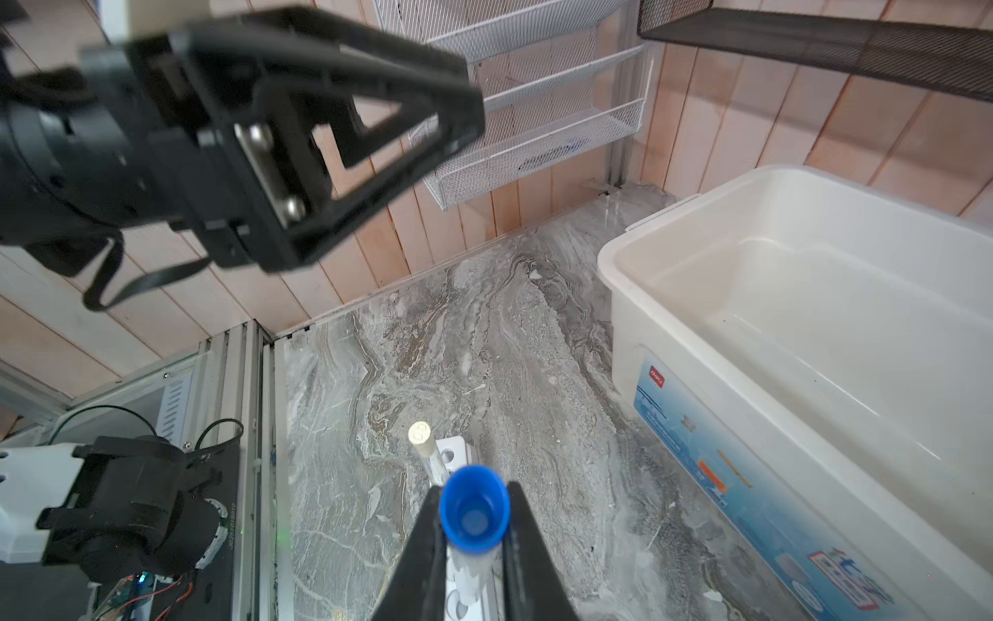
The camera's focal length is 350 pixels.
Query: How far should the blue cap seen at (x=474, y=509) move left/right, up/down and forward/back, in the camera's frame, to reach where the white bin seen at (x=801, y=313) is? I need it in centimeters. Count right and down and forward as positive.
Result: 34, -4, 28
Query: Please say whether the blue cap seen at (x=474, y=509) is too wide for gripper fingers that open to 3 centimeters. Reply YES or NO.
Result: NO
